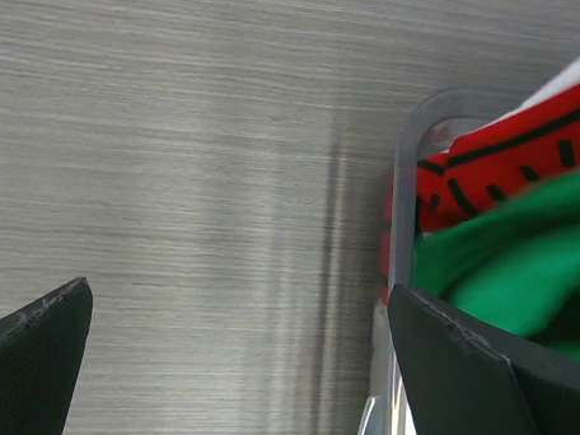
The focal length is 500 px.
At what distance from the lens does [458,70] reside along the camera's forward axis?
0.370 m

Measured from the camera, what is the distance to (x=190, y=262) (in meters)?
0.320

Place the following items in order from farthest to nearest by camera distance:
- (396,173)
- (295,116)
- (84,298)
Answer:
(295,116), (396,173), (84,298)

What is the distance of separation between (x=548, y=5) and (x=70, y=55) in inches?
13.65

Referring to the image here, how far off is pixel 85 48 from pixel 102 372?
0.675ft

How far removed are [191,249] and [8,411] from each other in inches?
9.07

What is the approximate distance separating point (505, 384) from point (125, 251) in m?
0.267

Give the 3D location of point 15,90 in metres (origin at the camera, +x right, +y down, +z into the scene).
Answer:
(-0.171, -0.079, 0.301)

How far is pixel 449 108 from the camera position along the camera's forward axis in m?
0.278

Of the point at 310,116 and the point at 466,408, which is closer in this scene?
the point at 466,408

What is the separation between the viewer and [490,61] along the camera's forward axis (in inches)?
14.78

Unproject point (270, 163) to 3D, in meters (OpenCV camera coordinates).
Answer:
(-0.014, -0.036, 0.336)

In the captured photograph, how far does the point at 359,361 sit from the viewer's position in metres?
0.343

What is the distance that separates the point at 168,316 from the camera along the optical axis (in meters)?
0.316

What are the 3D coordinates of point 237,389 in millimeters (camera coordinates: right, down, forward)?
(-35, 113, 323)

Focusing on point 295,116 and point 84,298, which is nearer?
point 84,298

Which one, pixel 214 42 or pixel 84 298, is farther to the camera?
pixel 214 42

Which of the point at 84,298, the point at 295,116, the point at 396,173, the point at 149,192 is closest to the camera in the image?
the point at 84,298

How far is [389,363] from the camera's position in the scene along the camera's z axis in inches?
10.28

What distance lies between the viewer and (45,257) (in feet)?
0.985

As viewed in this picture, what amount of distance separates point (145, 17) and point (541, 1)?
0.291m

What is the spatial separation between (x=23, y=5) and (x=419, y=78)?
268mm

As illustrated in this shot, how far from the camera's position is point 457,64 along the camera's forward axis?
1.213ft
